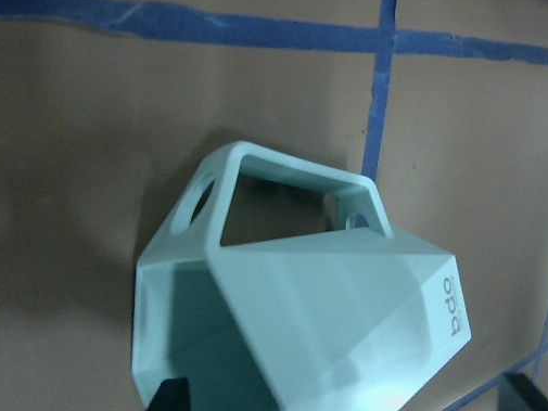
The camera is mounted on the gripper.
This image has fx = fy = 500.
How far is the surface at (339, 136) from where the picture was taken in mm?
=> approximately 206 mm
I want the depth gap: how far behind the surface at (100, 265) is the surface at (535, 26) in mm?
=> approximately 110 mm
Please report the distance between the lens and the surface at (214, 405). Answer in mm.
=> approximately 166 mm
